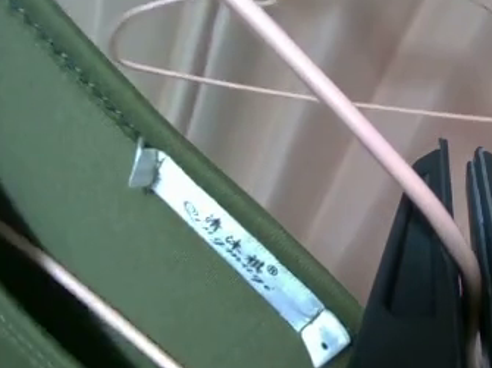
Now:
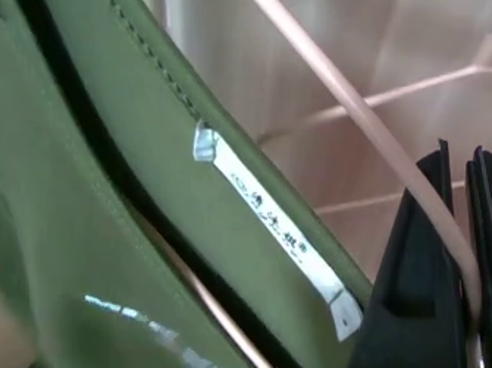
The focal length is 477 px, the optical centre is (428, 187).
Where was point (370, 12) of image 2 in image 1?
[381, 37]
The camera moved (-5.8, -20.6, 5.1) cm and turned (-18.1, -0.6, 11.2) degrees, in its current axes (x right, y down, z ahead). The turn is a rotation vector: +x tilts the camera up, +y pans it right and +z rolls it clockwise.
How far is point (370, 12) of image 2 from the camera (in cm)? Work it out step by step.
Match in image 1: (381, 37)
Lens distortion: small
With the camera's turn undone = (381, 37) rotated by (18.1, 0.6, -11.2) degrees = (329, -138)
Disparity in y = -138 - 12 = -150 px
Pixels from centre = -138 - 187 = -325 px
Depth = (focal length × move down - pixels from centre × move ahead) / disparity = (477 × (-20.6) - (-325) × 5.1) / (-150) = (-9826.2 - (-1657.5)) / (-150) = -8168.7 / (-150) = 54.5 cm
